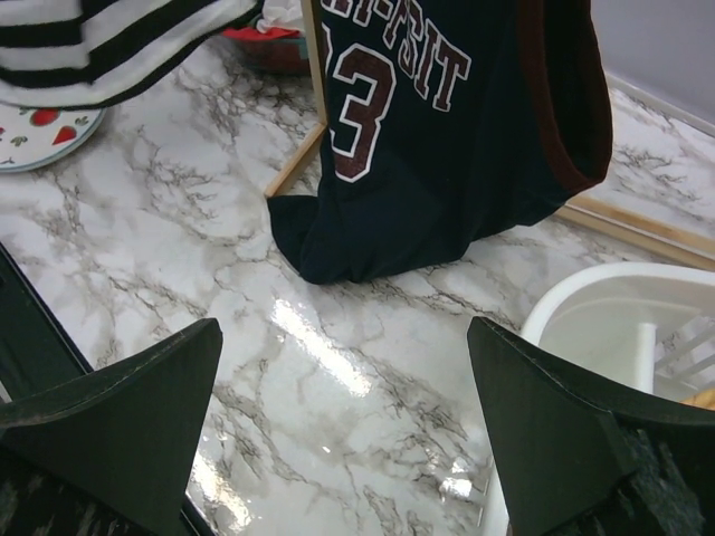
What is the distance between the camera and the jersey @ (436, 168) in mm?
about 394 millimeters
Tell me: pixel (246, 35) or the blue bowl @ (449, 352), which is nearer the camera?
I don't see any blue bowl in this image.
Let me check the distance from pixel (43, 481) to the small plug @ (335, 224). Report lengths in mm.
I don't see a small plug.
